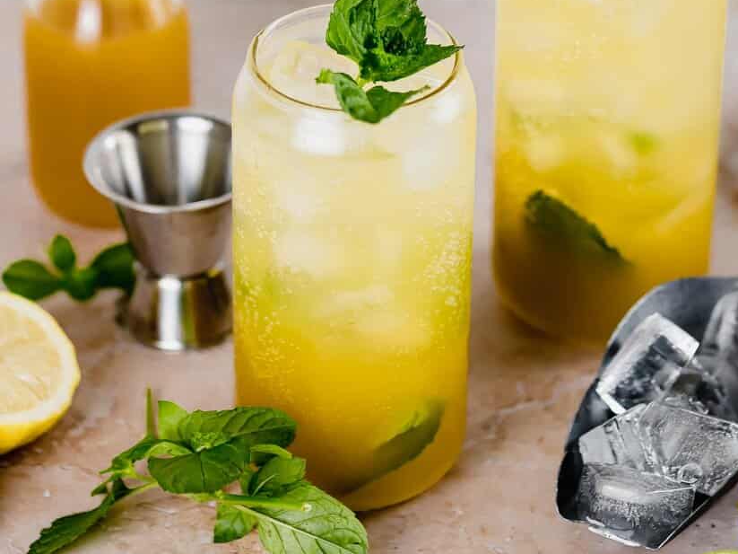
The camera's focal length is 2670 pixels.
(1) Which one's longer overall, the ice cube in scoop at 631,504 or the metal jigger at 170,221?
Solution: the metal jigger
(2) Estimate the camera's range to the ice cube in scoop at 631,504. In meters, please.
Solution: 0.789 m
